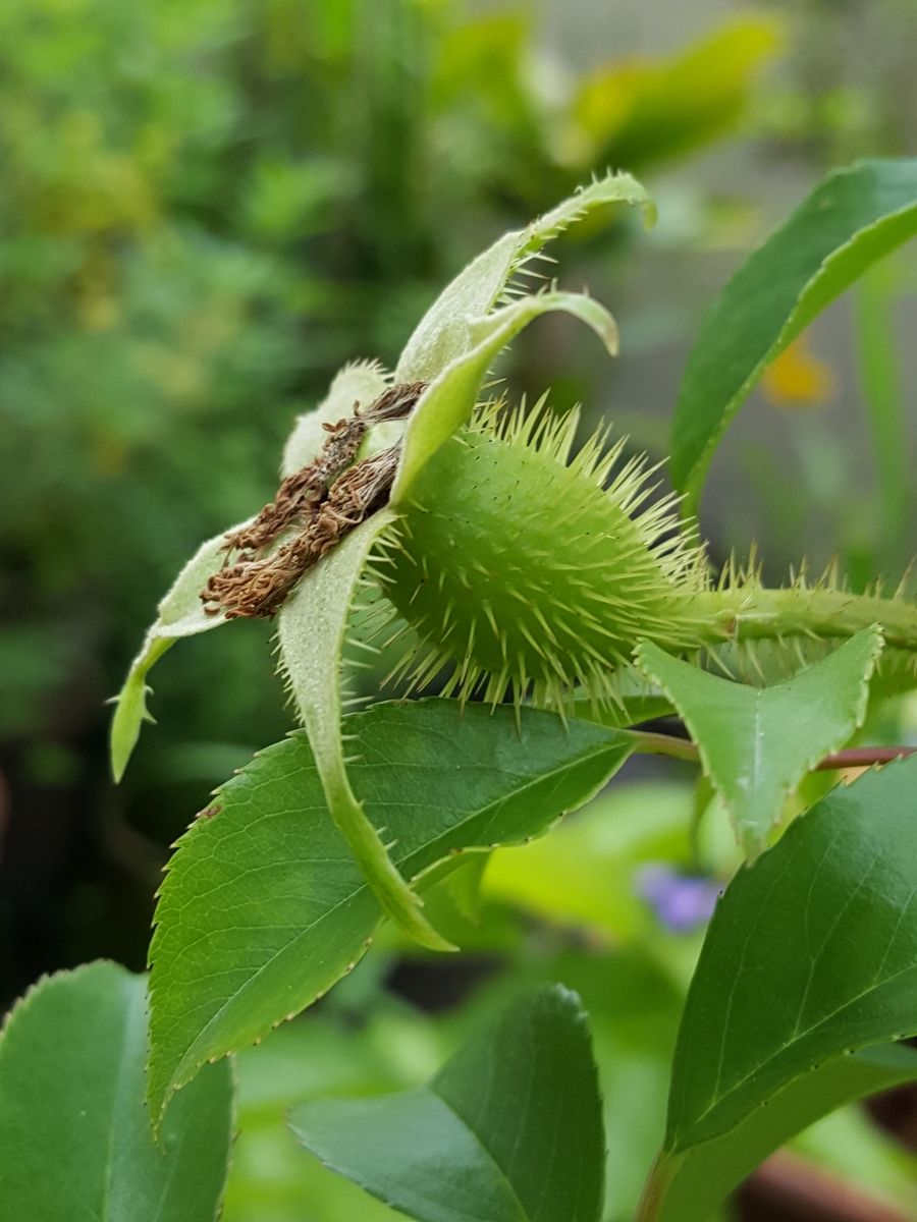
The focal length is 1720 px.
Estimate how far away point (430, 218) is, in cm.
60.6
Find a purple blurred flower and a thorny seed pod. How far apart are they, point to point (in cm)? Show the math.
Purple blurred flower: at (678, 896), depth ≈ 32.6 cm
Thorny seed pod: at (536, 563), depth ≈ 13.3 cm
Offset across the image ≈ 6.8 cm
Depth offset = 32.6 − 13.3 = 19.3 cm
Straight-line distance = √(offset across the image² + depth offset²) = √(6.8² + 19.3²) = 20.5 cm
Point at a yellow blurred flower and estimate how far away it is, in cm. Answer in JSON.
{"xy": [799, 378], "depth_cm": 49.0}
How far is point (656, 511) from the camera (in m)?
0.14
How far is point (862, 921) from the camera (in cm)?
12.4
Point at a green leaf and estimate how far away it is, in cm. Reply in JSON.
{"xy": [307, 880], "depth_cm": 12.4}
